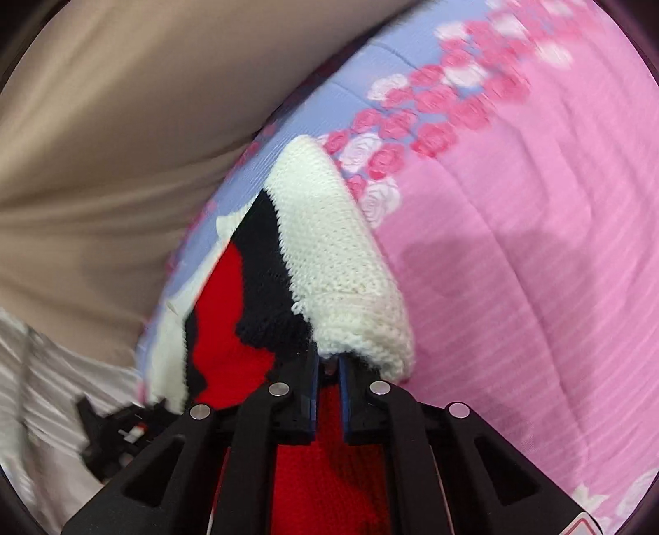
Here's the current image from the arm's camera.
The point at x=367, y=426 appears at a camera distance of 6.8 cm.
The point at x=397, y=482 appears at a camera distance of 4.5 cm.
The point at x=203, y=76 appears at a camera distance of 22.7 cm.
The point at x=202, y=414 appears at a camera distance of 6.7 cm.
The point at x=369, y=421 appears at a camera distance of 7.0 cm.
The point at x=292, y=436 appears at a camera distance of 6.9 cm.
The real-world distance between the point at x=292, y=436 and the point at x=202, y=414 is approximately 3.1 cm.
